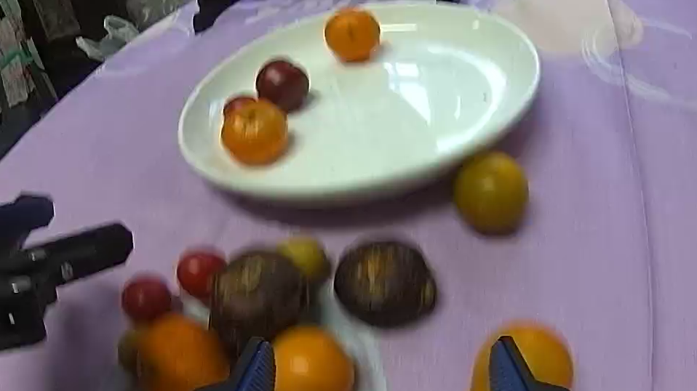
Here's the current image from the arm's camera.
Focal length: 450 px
Query: gripper aperture needed for the dark fruit at 383,283? I need it in centimetres.
Result: That'd be about 4.0 cm.
Query: Depth reading at the red tomato at 197,269? I need it in centimetres.
Result: The depth is 20.8 cm.
